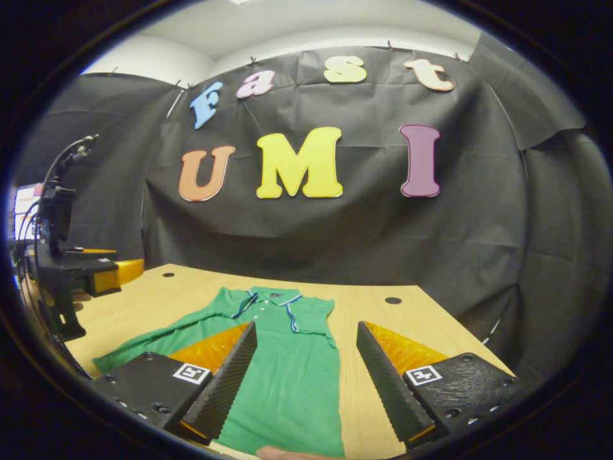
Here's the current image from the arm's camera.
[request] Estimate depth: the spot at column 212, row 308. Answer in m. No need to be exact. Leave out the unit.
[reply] 0.46
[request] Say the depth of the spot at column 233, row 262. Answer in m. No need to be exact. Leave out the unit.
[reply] 0.83
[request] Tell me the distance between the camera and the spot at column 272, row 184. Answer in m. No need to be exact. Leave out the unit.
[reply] 0.77
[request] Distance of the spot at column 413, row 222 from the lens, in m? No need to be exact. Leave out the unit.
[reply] 0.65
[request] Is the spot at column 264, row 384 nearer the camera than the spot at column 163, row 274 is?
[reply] Yes
